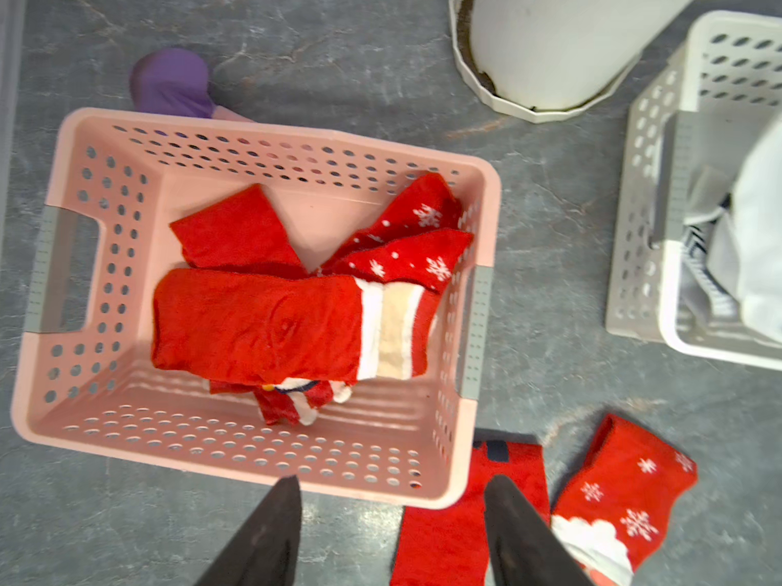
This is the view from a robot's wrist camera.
A tight bounding box around the snowflake sock at 611,512 must grow to also include the red sock at 440,561. Which side edge has to be pushed outward, the left or right one?
left

Of the snowflake sock at 611,512 and the red sock at 440,561, how many sit further left in the photo than the red sock at 440,561: one or none?
none

Suppose a sheet of paper hides the photo's left half. Would most of the pink basket at 140,167 be hidden?
yes

